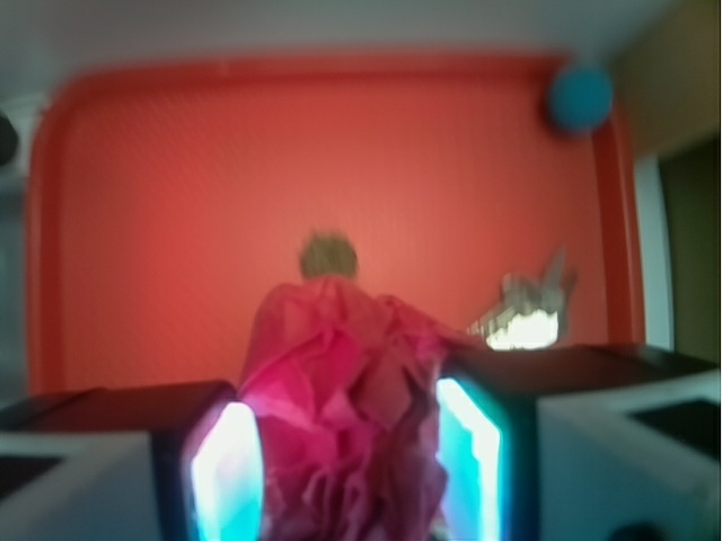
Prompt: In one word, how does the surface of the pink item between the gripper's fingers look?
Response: Crumpled

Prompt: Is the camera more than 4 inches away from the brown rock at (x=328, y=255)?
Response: yes

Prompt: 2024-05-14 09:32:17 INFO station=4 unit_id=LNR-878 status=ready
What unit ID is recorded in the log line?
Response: The unit ID is LNR-878.

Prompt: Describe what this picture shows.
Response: A gripper holds a crumpled pink item above a red tray that has a small brownish lump, a silvery object and a blue round object in or on it.

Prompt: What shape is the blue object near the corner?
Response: The blue object looks round.

